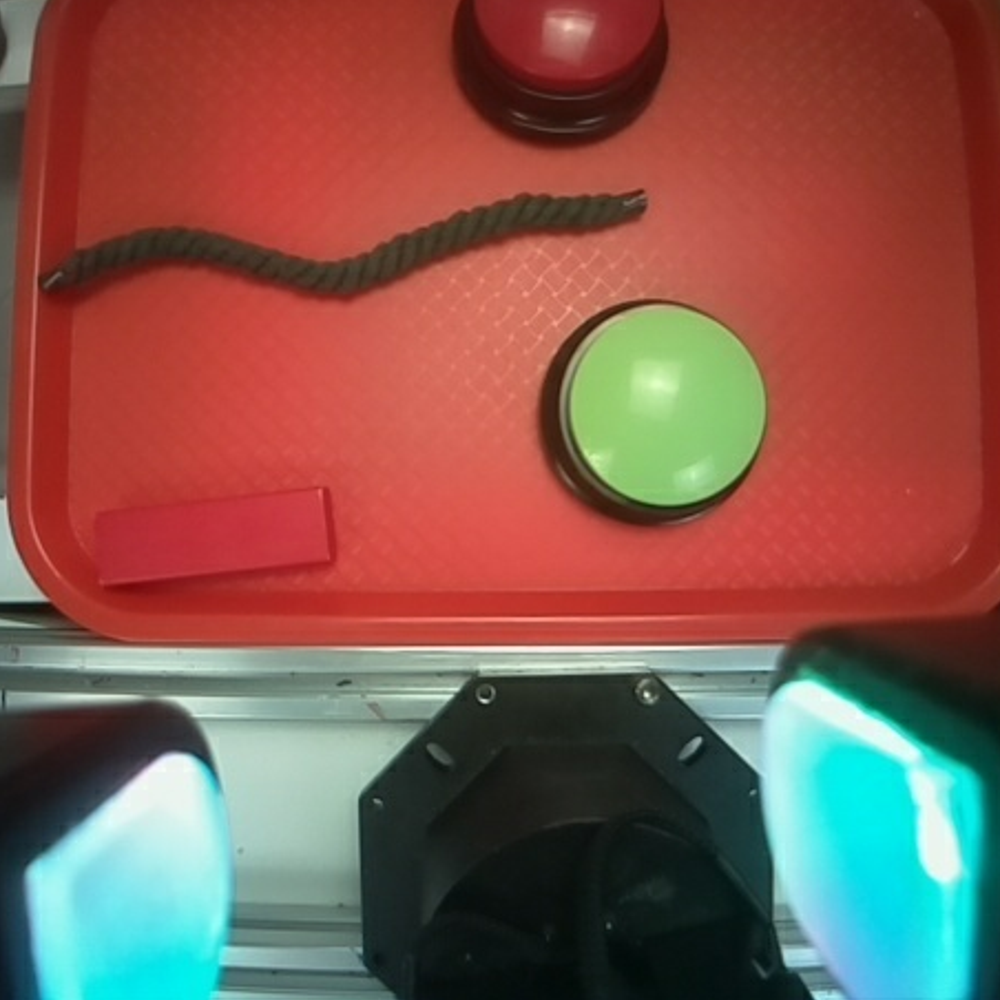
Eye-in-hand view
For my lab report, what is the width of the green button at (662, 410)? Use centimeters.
Around 7.3 centimeters
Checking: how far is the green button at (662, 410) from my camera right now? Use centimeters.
Around 25.8 centimeters
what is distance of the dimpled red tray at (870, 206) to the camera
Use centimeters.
Around 29.5 centimeters
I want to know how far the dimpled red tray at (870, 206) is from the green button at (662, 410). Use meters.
Around 0.136 meters
